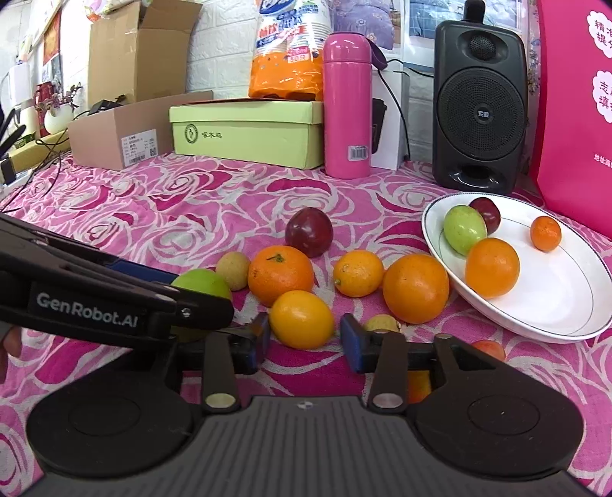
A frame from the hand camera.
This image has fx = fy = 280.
Operator: how far away is the point at (401, 267) from the point at (414, 302)
Report lengths in metres. Tell me briefly.
Robot: The distance of the point at (414, 302) from the point at (401, 267) is about 0.023 metres.
Operator: How far does the point at (368, 133) lie from the point of view of this shot? Report lengths in metres. Tell me briefly.
Robot: Seen from the camera, the point at (368, 133) lies at a depth of 0.338 metres.
Operator: Distance of the point at (386, 227) from the lens? Report lengths in metres. Tell me briefly.
Robot: Relative to the camera, the point at (386, 227) sits at a depth of 0.256 metres.
Operator: Estimate how far from the lens the point at (360, 246) is. Report lengths in metres. Tell me briefly.
Robot: The camera is separated from the point at (360, 246) by 0.231 metres.
Operator: Distance of the point at (414, 302) from the lens? Report lengths in metres. Tell me briefly.
Robot: The camera is separated from the point at (414, 302) by 0.155 metres.
